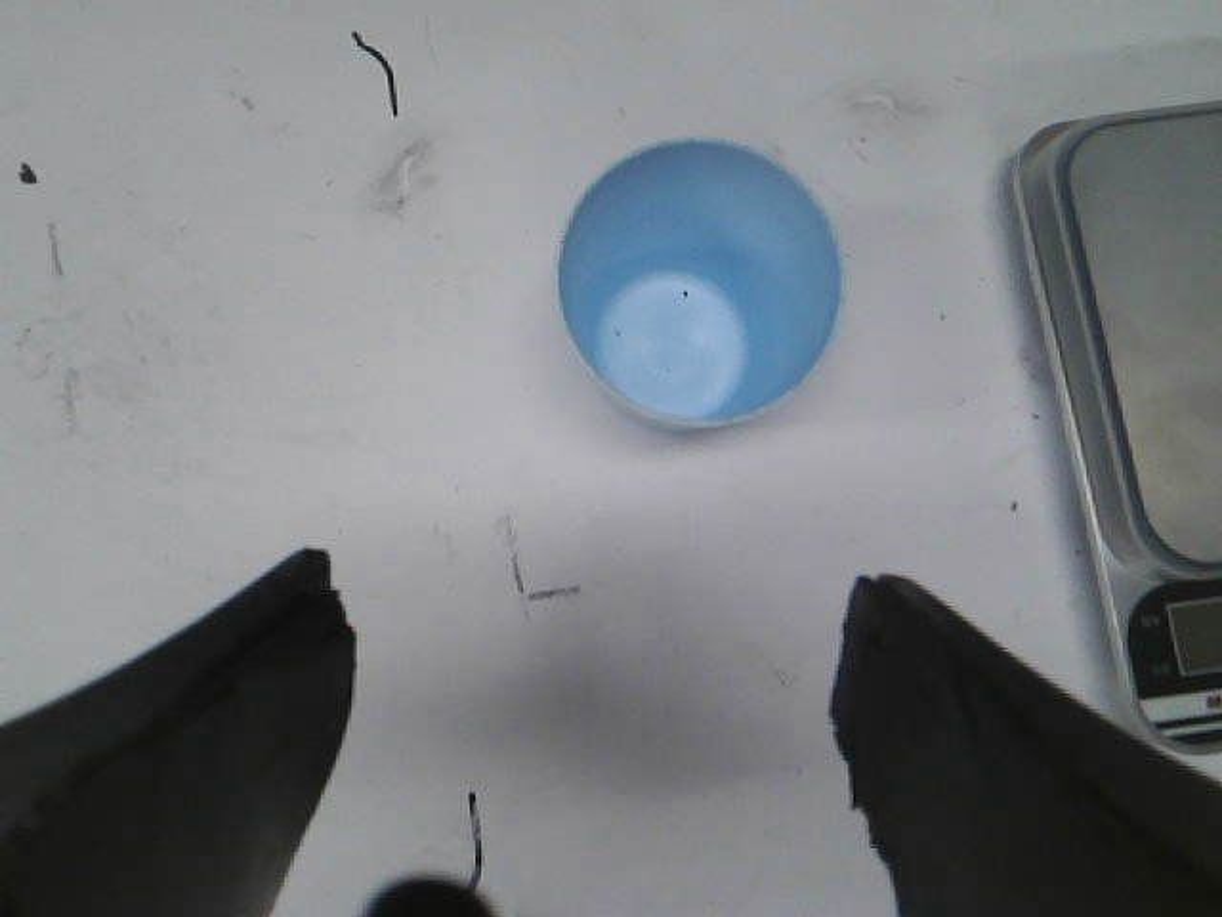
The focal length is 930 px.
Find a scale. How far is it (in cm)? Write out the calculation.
Pixel: (1117, 191)
Edges: (1118, 115), (1118, 667)
Size in the image = 667 - 115 = 552 px
True size ≈ 17.4 cm
Distance = focal length × true size / size in the image = 930 × 17.4 / 552 = 29.3 cm
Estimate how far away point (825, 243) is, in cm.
25.2
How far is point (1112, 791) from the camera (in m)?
0.07
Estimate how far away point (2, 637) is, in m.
0.30
